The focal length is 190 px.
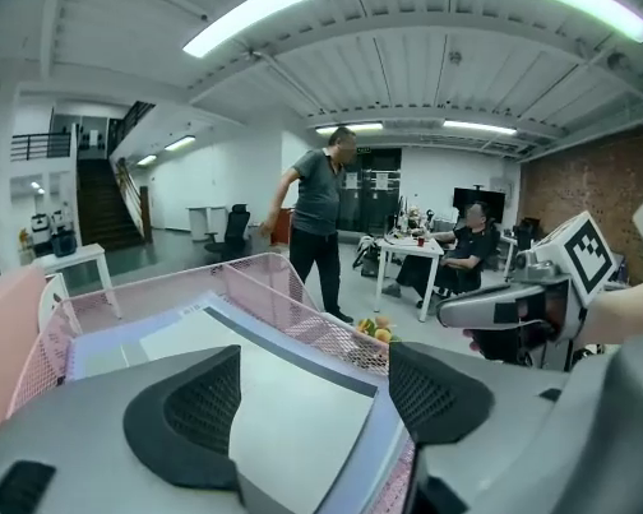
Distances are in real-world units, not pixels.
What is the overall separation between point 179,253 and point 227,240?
1.157 metres

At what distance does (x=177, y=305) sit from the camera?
0.675ft

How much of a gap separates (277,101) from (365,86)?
4.762ft

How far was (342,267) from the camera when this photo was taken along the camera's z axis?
11.013 ft

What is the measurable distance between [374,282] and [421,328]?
1.152 metres

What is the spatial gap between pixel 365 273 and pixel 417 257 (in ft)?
3.900

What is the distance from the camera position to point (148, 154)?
3.639m

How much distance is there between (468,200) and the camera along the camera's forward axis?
11.816ft

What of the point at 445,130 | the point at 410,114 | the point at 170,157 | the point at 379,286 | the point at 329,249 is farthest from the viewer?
the point at 170,157

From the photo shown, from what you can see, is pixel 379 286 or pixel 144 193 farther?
pixel 144 193

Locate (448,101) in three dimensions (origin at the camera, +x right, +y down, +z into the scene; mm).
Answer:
(1973, -2377, 2147)

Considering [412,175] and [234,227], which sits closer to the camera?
[234,227]

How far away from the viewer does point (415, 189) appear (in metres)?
4.422

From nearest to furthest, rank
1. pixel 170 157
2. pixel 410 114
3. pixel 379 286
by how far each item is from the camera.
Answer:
pixel 379 286 < pixel 410 114 < pixel 170 157

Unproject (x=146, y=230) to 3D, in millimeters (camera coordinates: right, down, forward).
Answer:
(-3572, -529, 3067)

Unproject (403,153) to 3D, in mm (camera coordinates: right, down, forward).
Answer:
(2082, -2589, 4279)

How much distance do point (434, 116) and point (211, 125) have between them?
168.74 inches

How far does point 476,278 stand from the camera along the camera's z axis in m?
1.553

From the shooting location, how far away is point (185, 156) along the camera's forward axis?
11.943 ft

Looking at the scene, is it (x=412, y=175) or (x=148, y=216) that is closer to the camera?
(x=148, y=216)

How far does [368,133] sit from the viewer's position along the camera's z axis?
381.5cm

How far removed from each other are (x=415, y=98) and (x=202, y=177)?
435.7 cm

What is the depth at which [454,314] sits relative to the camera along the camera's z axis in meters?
0.160
